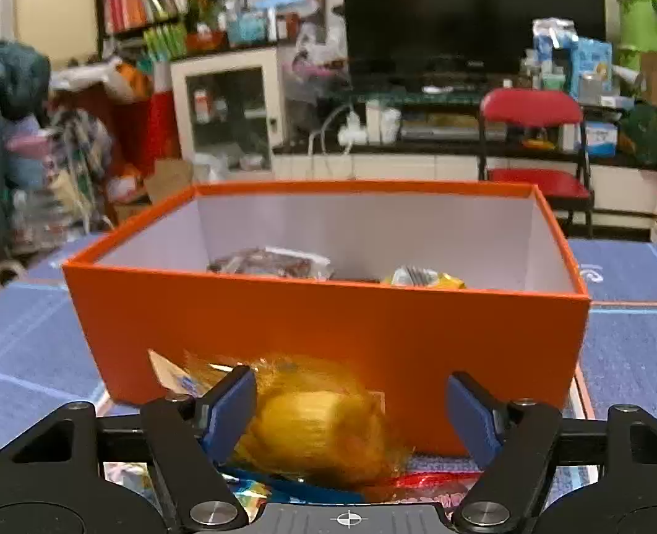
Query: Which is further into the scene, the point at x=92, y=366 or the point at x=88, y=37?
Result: point at x=88, y=37
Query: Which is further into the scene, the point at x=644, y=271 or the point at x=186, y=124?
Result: point at x=186, y=124
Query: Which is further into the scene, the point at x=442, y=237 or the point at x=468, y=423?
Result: point at x=442, y=237
